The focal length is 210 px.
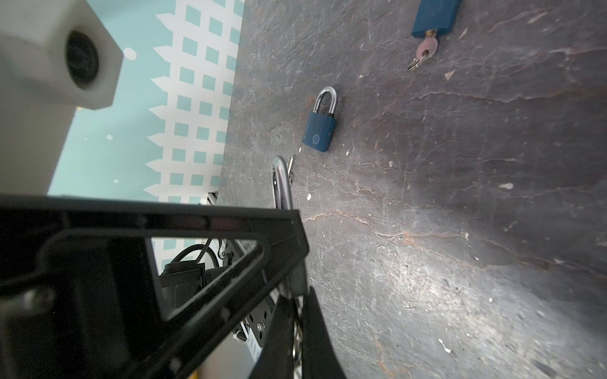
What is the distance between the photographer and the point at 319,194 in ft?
0.80

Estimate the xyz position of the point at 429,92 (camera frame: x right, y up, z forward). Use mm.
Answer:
(96, 61, 155)

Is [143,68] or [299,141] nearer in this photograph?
[299,141]

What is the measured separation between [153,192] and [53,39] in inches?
21.72

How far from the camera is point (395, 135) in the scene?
0.571 feet

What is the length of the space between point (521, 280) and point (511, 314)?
0.74 inches

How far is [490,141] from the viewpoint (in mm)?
127

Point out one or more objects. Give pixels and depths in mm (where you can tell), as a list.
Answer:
- shackle [282,183]: 81 mm
- large shut blue padlock [320,131]: 226 mm
- metal key [297,331]

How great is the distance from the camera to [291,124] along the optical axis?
11.59 inches

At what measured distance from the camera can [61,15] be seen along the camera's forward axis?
0.234 ft

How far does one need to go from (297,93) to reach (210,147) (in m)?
0.38

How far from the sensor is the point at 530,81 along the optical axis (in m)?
0.12

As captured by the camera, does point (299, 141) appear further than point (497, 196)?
Yes

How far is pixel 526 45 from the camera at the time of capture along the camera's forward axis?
0.12m

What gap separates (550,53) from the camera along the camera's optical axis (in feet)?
0.36

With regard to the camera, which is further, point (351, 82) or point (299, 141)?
point (299, 141)

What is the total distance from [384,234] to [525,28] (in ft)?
0.48

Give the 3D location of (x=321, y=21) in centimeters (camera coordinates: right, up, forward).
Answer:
(2.8, 18.0, 25.4)
